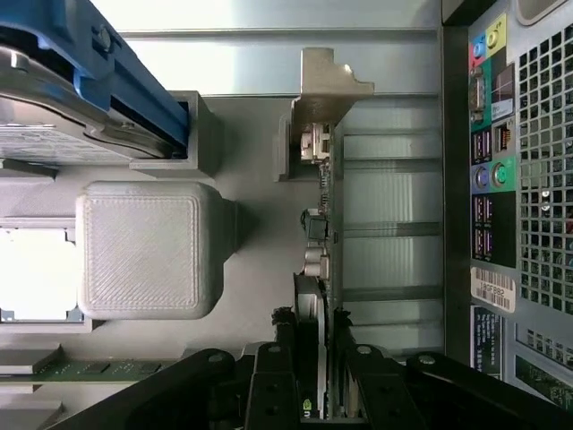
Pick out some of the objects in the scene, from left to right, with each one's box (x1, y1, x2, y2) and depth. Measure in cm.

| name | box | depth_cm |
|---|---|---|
| green circuit board | [0, 359, 175, 385] | 19.6 |
| hard drive | [0, 0, 189, 165] | 8.2 |
| blue plastic drive caddy | [0, 0, 190, 150] | 8.8 |
| white plastic box | [76, 182, 235, 320] | 7.1 |
| green circuit board | [516, 356, 573, 412] | 15.5 |

